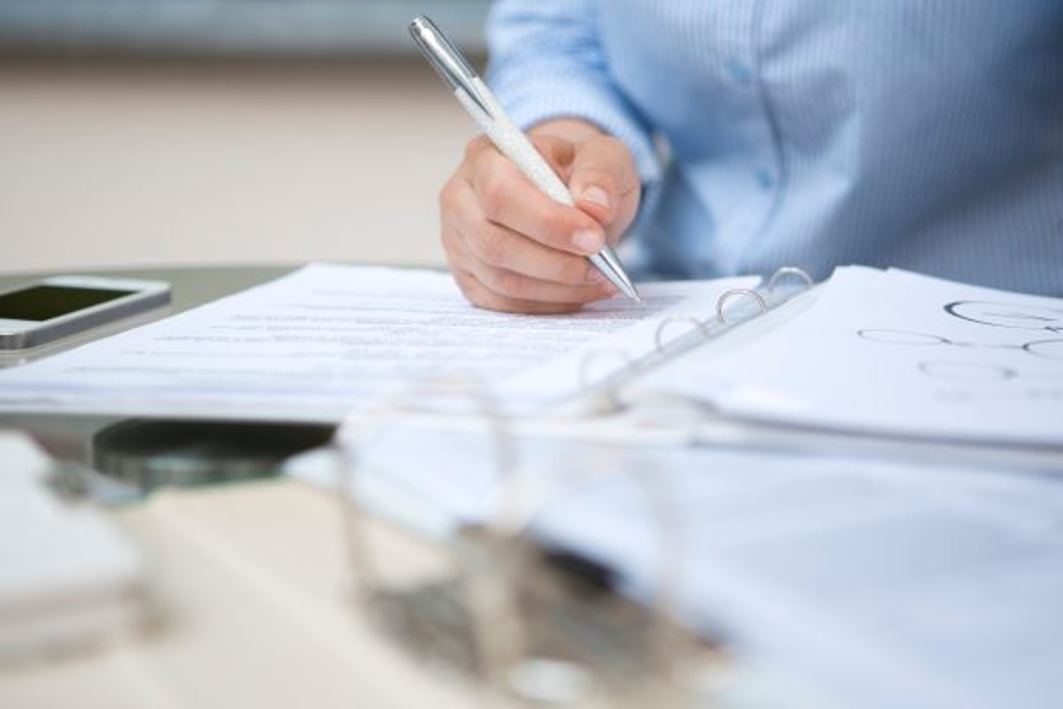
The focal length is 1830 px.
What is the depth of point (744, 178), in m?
0.859
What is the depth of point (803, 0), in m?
0.786
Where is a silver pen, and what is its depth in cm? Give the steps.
Location: (505, 132)
Edges: (417, 18), (640, 302)
Span in the image = sqrt((640 - 417)^2 + (302 - 18)^2) = 361 px
Physical span: about 13.2 cm
Depth = focal length * physical span / span in the image = 1830 * 13.2 / 361 = 66.9 cm
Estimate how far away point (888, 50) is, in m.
0.775
